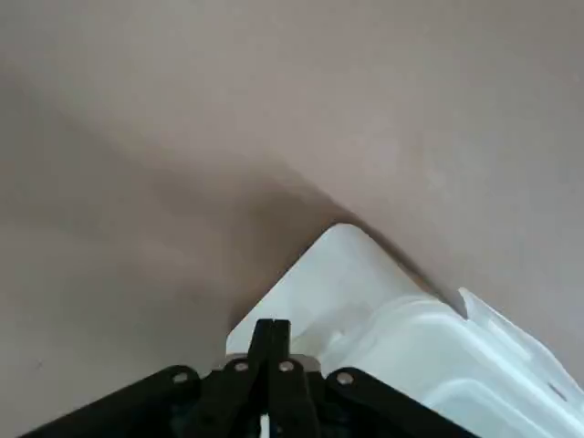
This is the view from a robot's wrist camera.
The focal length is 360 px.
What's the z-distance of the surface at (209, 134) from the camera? 20.7 cm
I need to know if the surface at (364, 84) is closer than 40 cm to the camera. Yes
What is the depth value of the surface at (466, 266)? 27.5 cm
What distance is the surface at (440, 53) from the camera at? 21.0 cm
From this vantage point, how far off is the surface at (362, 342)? 14.2 cm
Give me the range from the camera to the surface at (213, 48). 19.0 cm
